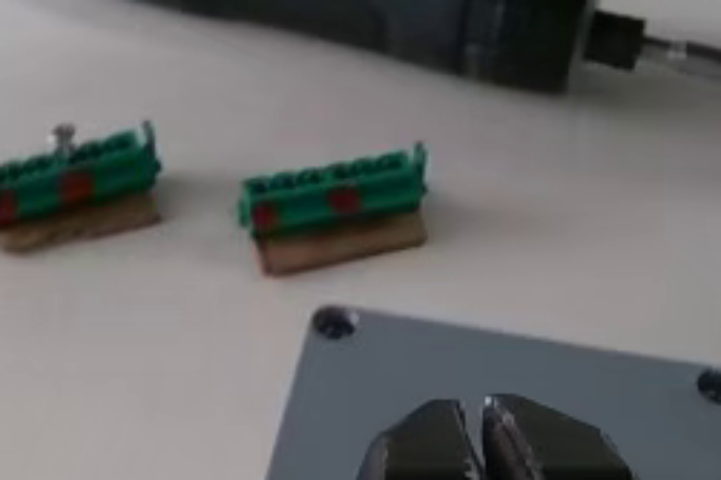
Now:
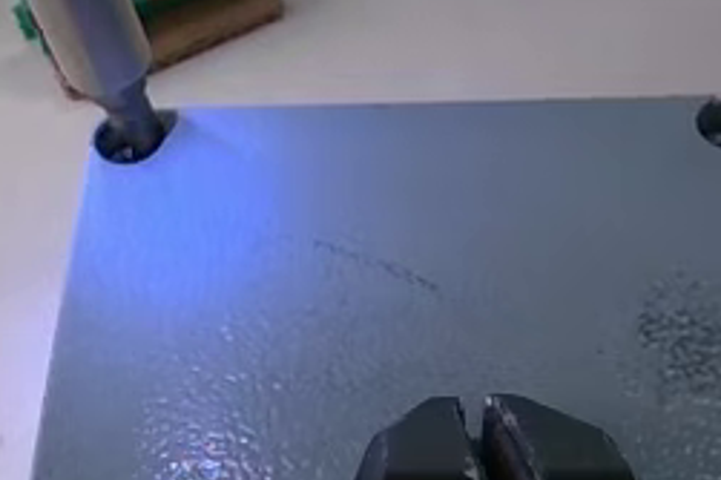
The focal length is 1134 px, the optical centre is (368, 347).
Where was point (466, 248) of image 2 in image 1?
hidden
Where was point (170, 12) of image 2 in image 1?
[344, 226]
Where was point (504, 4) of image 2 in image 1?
[587, 264]
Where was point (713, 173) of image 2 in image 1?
[693, 412]
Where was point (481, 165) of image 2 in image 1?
[549, 380]
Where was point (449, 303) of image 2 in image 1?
hidden
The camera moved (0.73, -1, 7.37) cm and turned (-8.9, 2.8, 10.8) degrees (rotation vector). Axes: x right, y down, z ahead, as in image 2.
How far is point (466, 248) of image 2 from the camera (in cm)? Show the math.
Same point in image 1: hidden, so can't triangulate
Depth by eye ≈ 11.9 cm
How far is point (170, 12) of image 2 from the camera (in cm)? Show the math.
Same point in image 1: (344, 226)
Lens distortion: small
Without the rotation = (344, 226) rotated by (8.9, -2.8, -10.8) degrees = (247, 56)
Disparity in x = 247 - 170 = 77 px
Pixels from centre = 247 - 368 = -121 px
Depth = (focal length × move right - pixels from centre × move ahead) / disparity = (1134 × 0.73 - (-121) × 7.37) / 77 = (827.82 - (-891.77)) / 77 = 1719.59 / 77 = 22.3 cm
